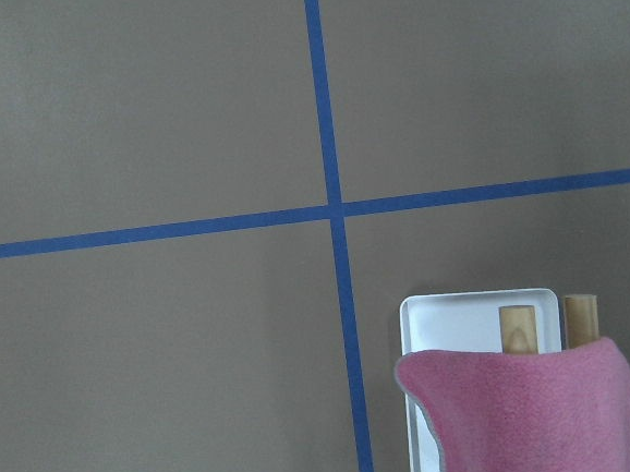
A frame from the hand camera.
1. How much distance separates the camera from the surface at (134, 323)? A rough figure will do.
Around 14 inches.
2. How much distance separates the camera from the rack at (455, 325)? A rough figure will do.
Around 14 inches.
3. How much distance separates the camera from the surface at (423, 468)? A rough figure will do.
Around 14 inches.
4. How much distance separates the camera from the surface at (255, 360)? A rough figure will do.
Around 14 inches.
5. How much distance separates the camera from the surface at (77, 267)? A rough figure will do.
Around 15 inches.
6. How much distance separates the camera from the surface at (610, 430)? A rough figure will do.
Around 9 inches.
